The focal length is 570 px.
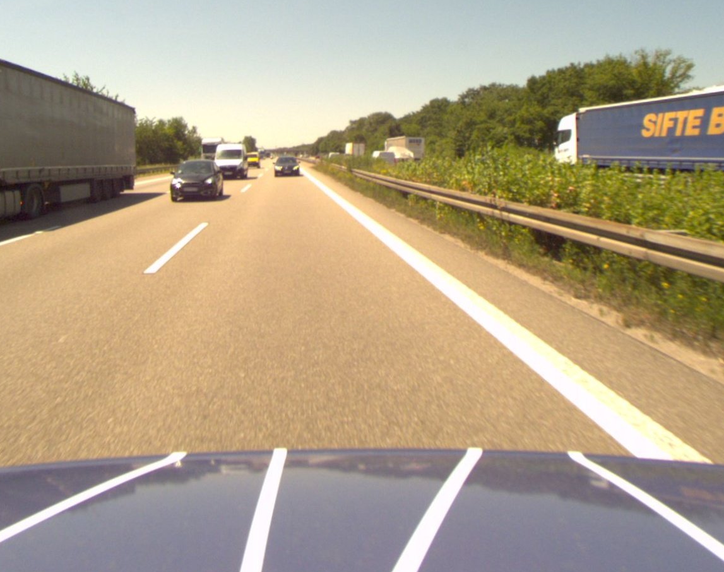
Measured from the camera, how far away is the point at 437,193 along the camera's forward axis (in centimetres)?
1278

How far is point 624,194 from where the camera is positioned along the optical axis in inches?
318

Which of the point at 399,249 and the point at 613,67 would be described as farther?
the point at 613,67

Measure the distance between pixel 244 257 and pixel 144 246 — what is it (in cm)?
233

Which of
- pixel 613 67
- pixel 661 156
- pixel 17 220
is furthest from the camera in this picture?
pixel 613 67

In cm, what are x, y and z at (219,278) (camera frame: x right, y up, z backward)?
(-199, 10, -788)

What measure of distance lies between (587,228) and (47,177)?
1404 cm

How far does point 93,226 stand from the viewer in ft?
44.7

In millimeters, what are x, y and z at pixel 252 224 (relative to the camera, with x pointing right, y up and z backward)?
(-2667, 1448, -13599)

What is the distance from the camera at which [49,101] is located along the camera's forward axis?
49.0 ft

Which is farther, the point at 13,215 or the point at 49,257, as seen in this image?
the point at 13,215

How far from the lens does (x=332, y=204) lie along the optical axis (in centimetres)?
1843

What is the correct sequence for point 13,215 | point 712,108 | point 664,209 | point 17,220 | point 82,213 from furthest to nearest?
1. point 712,108
2. point 82,213
3. point 17,220
4. point 13,215
5. point 664,209

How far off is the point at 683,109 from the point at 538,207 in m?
19.4

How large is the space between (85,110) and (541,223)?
53.4 ft

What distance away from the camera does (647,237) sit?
6635 millimetres

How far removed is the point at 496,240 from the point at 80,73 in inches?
1872

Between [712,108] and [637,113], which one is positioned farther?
[637,113]

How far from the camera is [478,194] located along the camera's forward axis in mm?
10466

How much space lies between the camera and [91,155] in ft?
61.2

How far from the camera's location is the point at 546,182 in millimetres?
9596

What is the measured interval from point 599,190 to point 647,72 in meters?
68.2

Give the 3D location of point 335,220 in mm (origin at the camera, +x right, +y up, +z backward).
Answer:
(-702, 1600, -14144)
